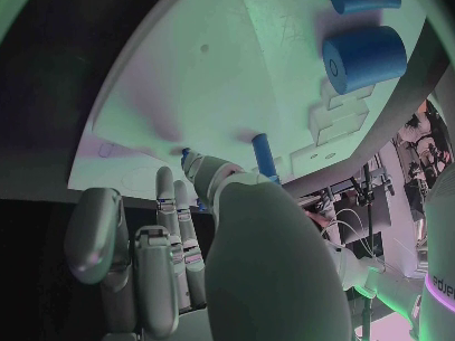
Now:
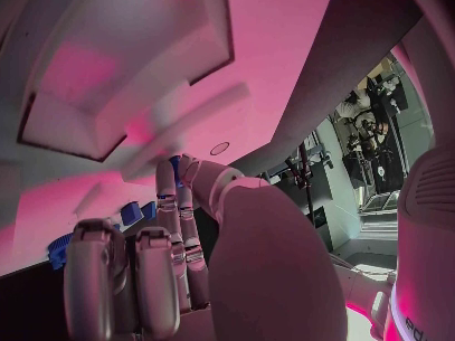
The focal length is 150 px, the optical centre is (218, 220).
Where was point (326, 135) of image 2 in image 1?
[389, 159]
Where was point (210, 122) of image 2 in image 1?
[334, 143]
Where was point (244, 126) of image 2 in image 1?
[343, 147]
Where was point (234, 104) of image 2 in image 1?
[345, 137]
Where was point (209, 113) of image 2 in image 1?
[336, 139]
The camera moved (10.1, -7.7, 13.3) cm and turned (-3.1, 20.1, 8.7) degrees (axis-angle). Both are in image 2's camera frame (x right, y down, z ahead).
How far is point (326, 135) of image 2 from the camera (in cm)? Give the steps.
In image 1: (389, 159)
Lens distortion: too large to triangulate
Estimated depth ≈ 221.4 cm
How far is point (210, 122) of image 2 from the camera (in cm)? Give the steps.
In image 1: (334, 143)
Lens distortion: too large to triangulate
Estimated depth ≈ 10.0 cm
